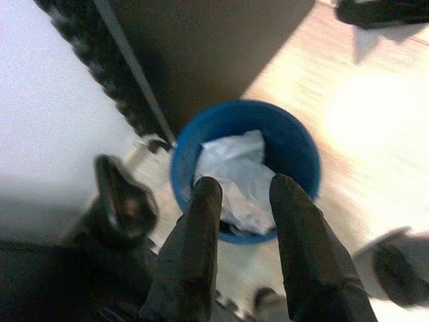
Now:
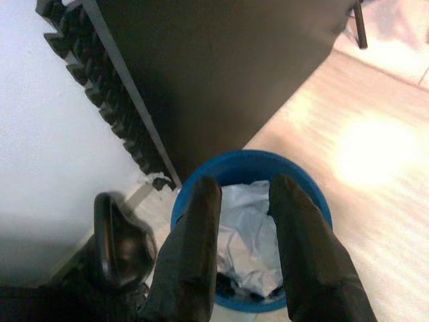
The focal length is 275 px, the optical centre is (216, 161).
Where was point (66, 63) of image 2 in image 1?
[52, 18]
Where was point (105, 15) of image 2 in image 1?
out of view
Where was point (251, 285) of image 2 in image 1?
[249, 226]
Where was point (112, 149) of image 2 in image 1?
[105, 111]
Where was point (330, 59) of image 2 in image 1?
[314, 12]
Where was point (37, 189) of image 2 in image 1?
[38, 152]
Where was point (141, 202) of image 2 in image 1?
[138, 165]
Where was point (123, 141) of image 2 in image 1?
[116, 101]
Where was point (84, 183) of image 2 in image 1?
[81, 146]
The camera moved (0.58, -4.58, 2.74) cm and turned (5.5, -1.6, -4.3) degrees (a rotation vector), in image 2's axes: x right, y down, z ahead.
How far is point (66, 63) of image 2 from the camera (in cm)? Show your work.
Match in image 1: (52, 18)
Lens distortion: small
Without the rotation = (52, 18) rotated by (-5.5, 1.6, 4.3) degrees = (79, 41)
Shift in y = 41 - 63 = -22 px
Pixels from centre = 41 - 161 = -120 px
Depth = (focal length * move down - pixels from centre * move ahead) / shift = (275 * (-4.58) - (-120) * 2.74) / (-22) = (-1259.5 - (-328.8)) / (-22) = -930.7 / (-22) = 42.3 cm
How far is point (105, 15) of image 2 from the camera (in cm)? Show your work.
Match in image 1: out of view, so can't triangulate
Estimated depth ~ 29.7 cm
